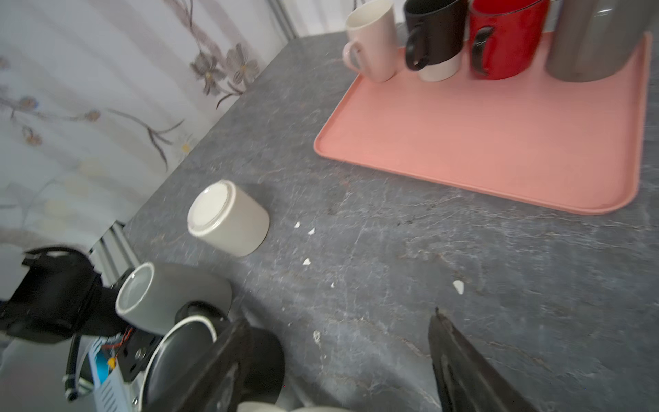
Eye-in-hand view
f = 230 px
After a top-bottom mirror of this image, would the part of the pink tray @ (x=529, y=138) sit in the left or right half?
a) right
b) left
a) right
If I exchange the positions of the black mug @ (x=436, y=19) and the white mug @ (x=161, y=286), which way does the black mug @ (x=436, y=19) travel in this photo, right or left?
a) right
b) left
b) left
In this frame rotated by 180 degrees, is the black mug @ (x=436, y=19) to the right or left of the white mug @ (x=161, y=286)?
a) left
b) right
a) left
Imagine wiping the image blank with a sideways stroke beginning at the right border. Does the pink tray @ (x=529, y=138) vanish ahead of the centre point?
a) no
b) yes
b) yes
